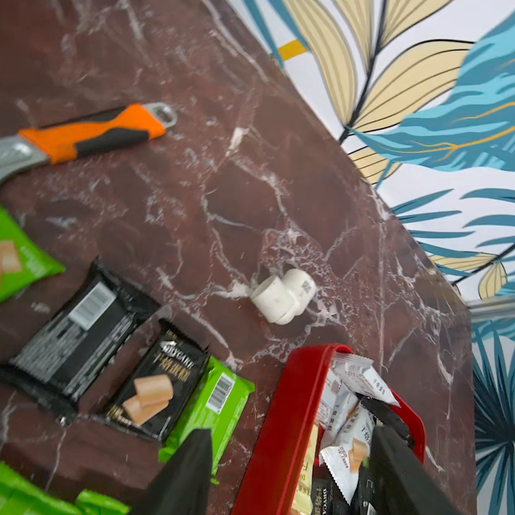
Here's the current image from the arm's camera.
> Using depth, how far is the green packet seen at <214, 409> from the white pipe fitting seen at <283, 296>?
approximately 10.9 centimetres
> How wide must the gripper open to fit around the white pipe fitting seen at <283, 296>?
approximately 6.3 centimetres
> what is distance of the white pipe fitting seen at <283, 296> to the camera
approximately 29.2 centimetres
